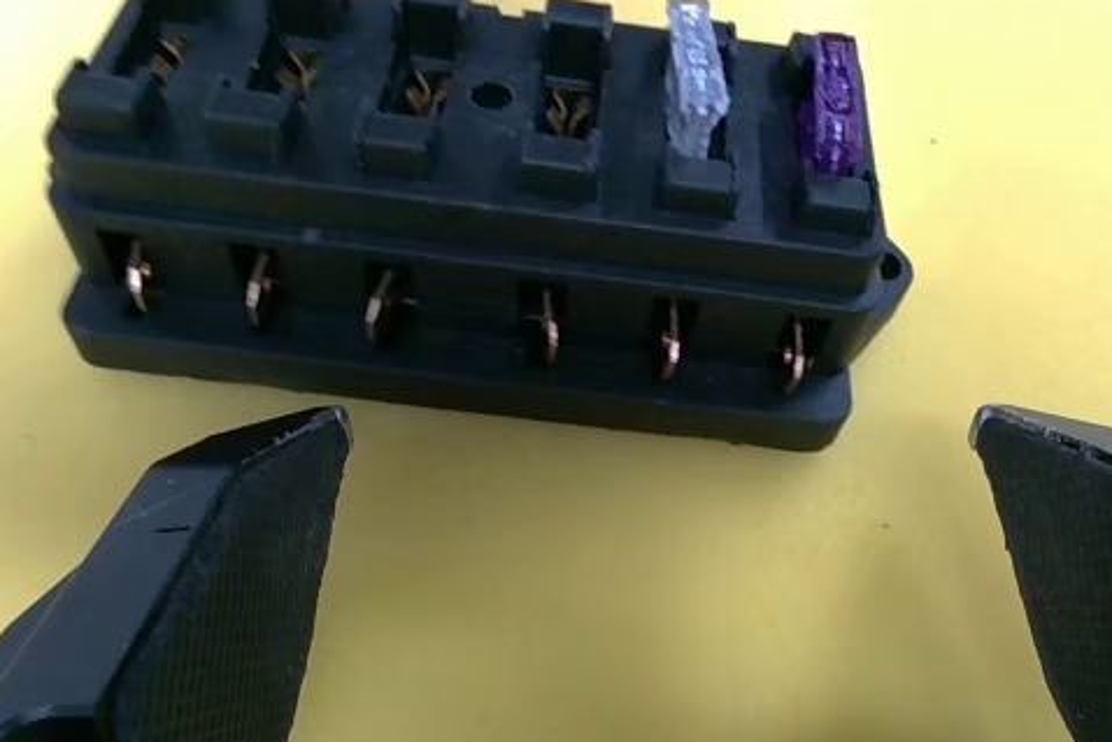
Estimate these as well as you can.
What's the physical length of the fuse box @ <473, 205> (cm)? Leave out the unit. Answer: 8.9
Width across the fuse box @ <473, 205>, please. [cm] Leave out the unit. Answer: 4.8
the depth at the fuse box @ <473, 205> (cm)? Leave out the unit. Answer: 9.4
